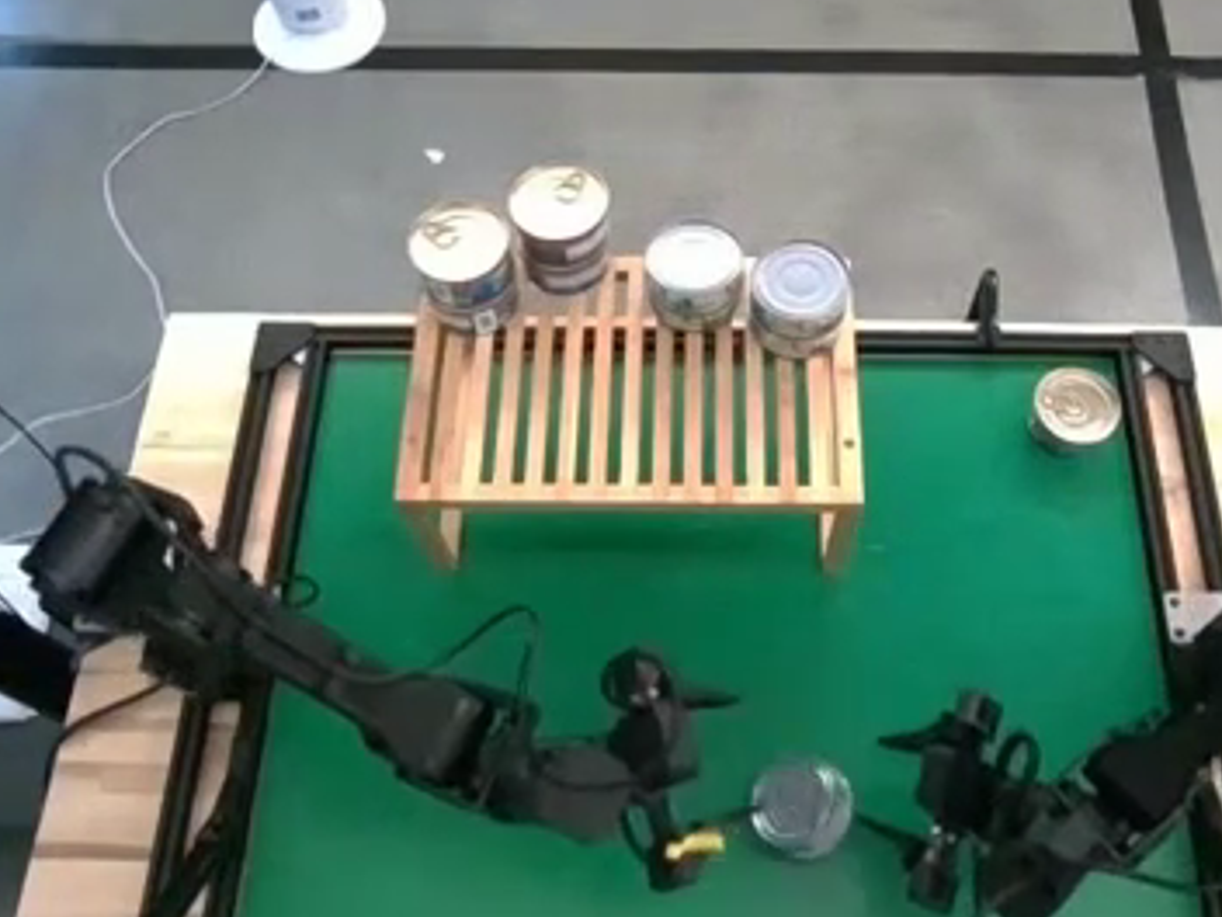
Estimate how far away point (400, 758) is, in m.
0.72
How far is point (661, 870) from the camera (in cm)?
78.8
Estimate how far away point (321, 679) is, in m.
0.70
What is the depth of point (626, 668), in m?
0.84
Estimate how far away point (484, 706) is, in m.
0.76
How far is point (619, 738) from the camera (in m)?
0.79
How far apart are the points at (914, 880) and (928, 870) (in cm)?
1.4
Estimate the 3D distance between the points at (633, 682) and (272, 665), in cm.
26.2
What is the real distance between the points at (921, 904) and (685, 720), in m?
0.26
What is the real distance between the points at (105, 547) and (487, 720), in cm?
26.2
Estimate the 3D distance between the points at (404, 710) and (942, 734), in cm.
44.4
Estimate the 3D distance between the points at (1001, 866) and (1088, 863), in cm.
6.6
